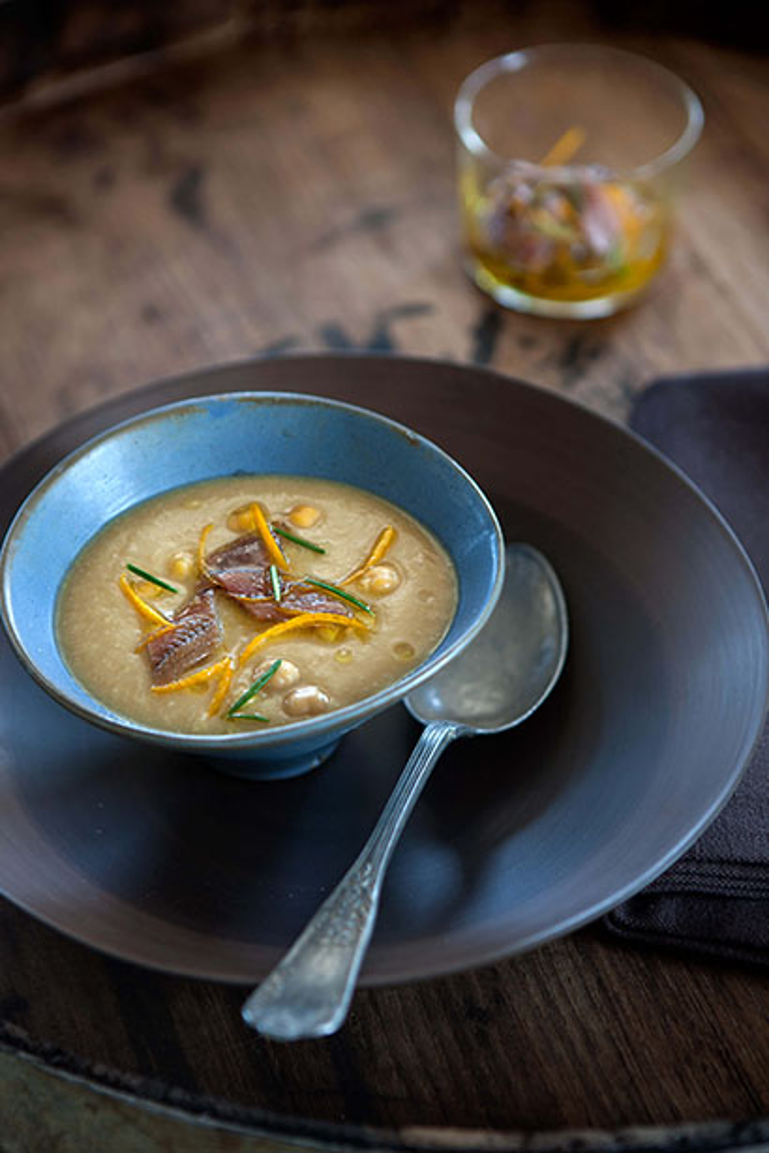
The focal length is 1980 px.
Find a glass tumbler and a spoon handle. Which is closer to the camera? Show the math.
Glass tumbler: at (571, 175), depth ≈ 70.7 cm
Spoon handle: at (344, 919), depth ≈ 49.2 cm
Comparison: 49.2 < 70.7
Answer: spoon handle
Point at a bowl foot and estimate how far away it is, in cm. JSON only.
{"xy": [274, 763], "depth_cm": 54.0}
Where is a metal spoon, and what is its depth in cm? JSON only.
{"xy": [445, 717], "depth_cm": 55.7}
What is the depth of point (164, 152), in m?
0.804
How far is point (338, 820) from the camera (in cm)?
53.9
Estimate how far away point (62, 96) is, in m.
0.823
